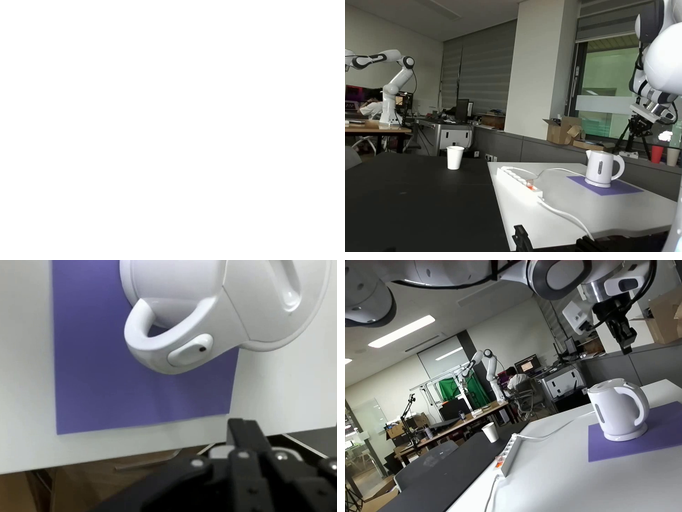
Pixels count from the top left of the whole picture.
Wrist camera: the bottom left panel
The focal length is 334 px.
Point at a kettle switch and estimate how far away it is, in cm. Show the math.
Pixel: (190, 351)
Edges: (169, 364), (212, 340)
Apparent size = sqrt((212 - 169)^2 + (364 - 340)^2) = 49 px
Actual size ≈ 3.8 cm
Distance from the camera = focal length * actual size / apparent size = 334 * 3.8 / 49 = 25.9 cm
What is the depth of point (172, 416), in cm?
47.3
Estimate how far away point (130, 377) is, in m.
0.420
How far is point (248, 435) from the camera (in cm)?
14.7
